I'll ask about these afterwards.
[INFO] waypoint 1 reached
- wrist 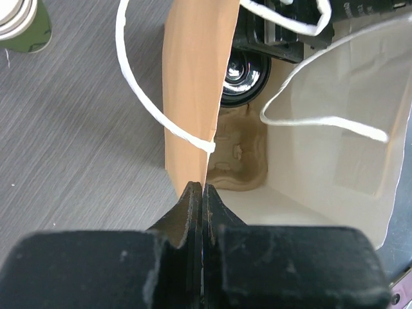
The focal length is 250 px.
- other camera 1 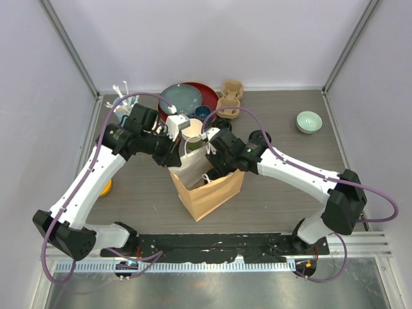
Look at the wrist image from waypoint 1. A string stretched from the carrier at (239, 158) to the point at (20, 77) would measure 30 centimetres.
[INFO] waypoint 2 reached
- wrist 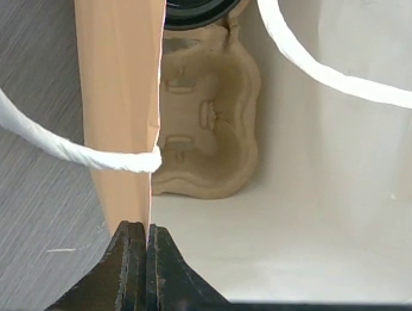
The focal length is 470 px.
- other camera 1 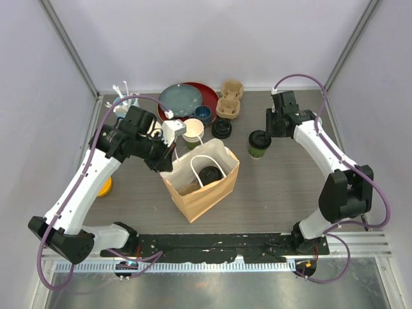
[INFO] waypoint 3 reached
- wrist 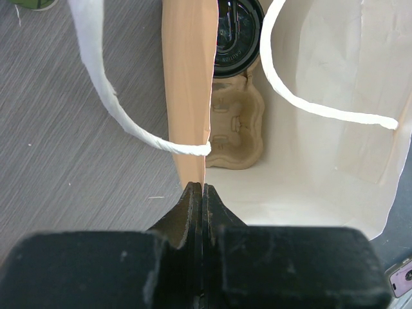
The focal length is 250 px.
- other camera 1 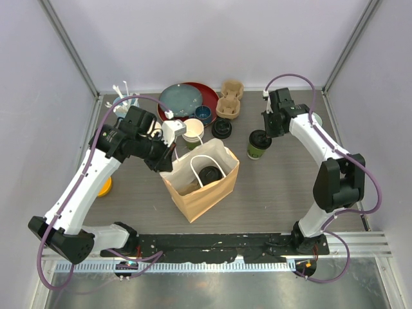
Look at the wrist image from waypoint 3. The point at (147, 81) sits 35 centimetres from the camera.
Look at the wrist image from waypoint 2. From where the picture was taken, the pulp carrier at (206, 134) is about 37 centimetres away.
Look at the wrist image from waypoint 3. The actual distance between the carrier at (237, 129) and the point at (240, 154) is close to 4 centimetres.
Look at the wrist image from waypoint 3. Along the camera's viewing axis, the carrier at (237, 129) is 37 centimetres out.
